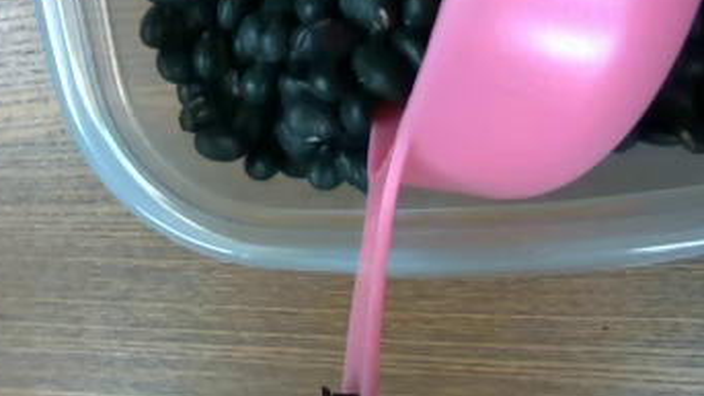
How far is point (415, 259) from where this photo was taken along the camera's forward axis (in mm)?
117

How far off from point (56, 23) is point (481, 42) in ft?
0.245

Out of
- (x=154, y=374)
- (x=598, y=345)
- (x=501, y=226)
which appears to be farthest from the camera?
(x=154, y=374)

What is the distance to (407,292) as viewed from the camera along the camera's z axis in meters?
0.198

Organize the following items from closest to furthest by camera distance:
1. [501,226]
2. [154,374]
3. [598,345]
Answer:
[501,226], [598,345], [154,374]

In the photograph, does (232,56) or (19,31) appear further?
(19,31)

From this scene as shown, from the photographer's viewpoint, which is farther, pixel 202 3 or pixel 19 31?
pixel 19 31

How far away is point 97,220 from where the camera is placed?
20.5cm

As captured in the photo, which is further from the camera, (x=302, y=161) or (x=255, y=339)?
(x=255, y=339)

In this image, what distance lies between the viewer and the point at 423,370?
203 mm

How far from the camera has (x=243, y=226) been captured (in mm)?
123

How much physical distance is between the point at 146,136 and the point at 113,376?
12.1 cm

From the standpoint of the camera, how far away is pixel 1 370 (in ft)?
0.732

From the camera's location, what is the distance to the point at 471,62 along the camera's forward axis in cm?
10.1

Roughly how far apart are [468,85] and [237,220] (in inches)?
1.96

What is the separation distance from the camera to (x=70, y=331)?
0.216m

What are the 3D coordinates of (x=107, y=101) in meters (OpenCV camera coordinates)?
(-0.045, -0.018, 0.123)

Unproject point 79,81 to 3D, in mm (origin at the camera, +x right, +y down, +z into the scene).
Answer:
(-49, -21, 120)

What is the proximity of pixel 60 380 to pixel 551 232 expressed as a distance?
17.8cm

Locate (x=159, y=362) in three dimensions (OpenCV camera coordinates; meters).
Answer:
(-0.062, 0.053, 0.214)

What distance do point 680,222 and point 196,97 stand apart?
0.311 ft

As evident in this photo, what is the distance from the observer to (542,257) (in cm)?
11.4

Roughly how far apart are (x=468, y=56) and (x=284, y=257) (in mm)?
48
